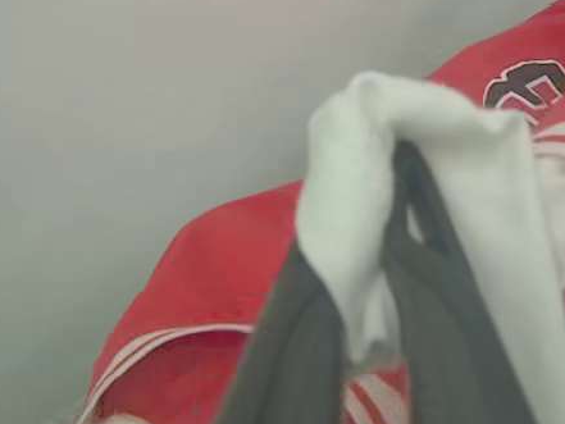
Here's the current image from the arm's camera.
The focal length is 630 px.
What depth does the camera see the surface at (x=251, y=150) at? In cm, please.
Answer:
40.2 cm
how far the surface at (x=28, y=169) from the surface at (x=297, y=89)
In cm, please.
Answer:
16.0 cm
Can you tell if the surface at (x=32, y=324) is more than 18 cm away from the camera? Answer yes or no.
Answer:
yes
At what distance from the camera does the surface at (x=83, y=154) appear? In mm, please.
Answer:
348 mm
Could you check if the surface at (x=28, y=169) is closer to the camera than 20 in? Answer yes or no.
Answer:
yes
